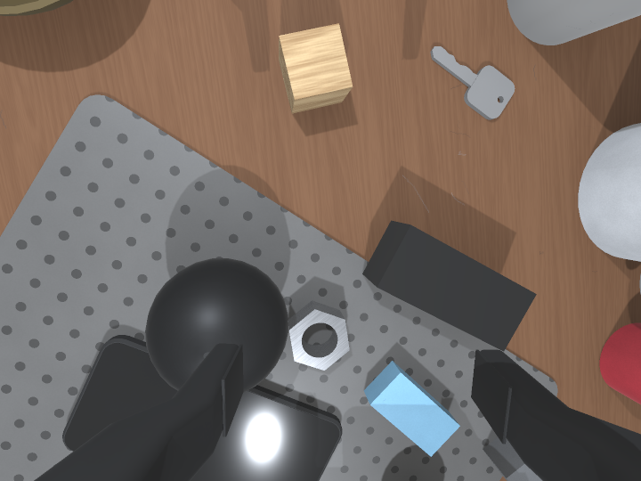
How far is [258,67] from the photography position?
193 millimetres

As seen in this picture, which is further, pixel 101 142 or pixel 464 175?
pixel 464 175

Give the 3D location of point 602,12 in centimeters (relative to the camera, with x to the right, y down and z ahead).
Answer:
(13.3, -10.8, 16.5)

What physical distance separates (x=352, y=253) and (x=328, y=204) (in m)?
0.033

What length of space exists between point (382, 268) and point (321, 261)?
39 mm

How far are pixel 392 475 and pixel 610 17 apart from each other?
0.942 feet

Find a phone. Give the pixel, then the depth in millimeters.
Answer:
(252, 442), 210 millimeters

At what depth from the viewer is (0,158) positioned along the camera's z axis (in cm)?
18.3

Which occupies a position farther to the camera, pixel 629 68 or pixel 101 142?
pixel 629 68

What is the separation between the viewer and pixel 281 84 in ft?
0.643

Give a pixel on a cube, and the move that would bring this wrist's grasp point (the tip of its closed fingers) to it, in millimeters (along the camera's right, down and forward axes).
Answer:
(314, 68), offset (-13, -118, 75)

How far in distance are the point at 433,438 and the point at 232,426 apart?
0.123 meters

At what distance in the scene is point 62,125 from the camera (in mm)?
185

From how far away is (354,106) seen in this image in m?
0.202

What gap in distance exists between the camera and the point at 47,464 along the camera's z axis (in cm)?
20.5

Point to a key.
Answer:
(478, 85)

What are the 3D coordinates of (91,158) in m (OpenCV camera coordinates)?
(-0.122, -0.044, 0.187)

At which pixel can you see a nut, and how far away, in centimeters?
(323,350), 20.7 centimeters

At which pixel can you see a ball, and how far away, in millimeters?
(215, 317), 142 millimeters

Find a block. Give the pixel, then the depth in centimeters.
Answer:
[448, 284], 18.7 centimeters

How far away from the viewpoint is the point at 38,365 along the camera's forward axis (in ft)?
0.647

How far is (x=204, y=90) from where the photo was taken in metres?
0.191
